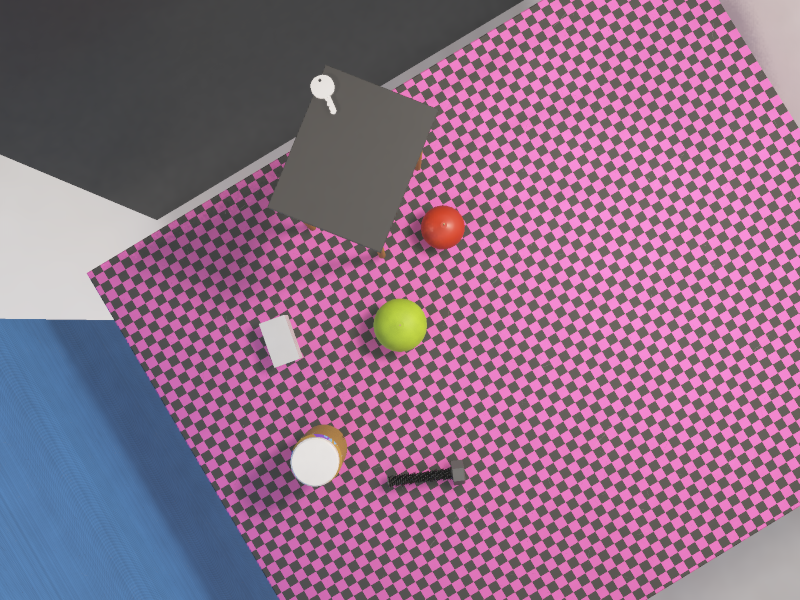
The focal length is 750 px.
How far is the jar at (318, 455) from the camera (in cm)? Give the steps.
Physical span ≈ 6.7 cm
Opposite edges: (301, 438), (337, 473)
Apparent span = √((337 - 301)² + (473 - 438)²) = 50 px
Depth = focal length · physical span / apparent span = 750 · 6.7 / 50 = 100.5 cm
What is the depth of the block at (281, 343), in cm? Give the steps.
Physical span ≈ 6.5 cm
Opposite edges: (273, 319), (288, 362)
Apparent span = √((288 - 273)² + (362 - 319)²) = 46 px
Depth = focal length · physical span / apparent span = 750 · 6.5 / 46 = 106.0 cm
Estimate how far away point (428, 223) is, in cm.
108.0
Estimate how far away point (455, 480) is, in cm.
109.0
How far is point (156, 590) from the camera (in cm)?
111.9
